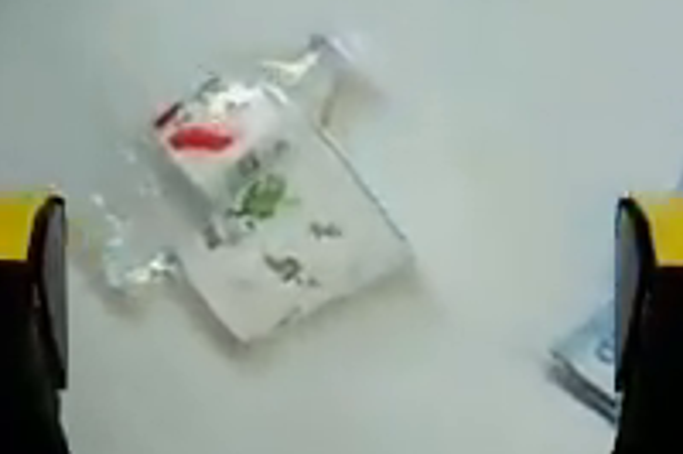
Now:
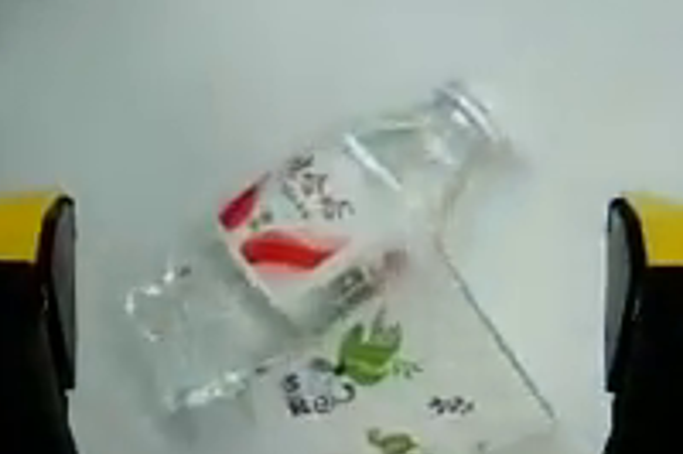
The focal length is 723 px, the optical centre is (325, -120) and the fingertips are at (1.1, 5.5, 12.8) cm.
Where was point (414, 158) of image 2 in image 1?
[301, 82]
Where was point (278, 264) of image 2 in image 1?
[196, 149]
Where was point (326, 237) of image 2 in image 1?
[231, 128]
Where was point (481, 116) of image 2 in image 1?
[349, 54]
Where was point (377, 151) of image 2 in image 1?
[274, 80]
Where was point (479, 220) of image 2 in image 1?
[353, 129]
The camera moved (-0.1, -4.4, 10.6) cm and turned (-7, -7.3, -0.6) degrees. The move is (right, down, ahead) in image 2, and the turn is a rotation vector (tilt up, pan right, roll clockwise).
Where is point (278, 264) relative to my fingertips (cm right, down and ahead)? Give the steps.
Same point in image 1: (196, 149)
Lens distortion: too large to triangulate
Estimated depth ≈ 21.1 cm
Right of the camera ≈ -1.5 cm
Down from the camera ≈ 12.5 cm
Offset = (right, down, depth) - fingertips = (-1.5, 12.5, 21.1) - (1.1, 5.5, 12.8) = (-2.6, 7.0, 8.3) cm
Would closing now pinch that exact spot? no
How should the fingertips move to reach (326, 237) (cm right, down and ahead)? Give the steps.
Same point in image 1: (231, 128)
Lens distortion: too large to triangulate
Estimated depth ≈ 21.5 cm
Right of the camera ≈ 0.0 cm
Down from the camera ≈ 11.7 cm
Offset = (right, down, depth) - fingertips = (0.0, 11.7, 21.5) - (1.1, 5.5, 12.8) = (-1.1, 6.2, 8.7) cm
Would closing now pinch that exact spot? no
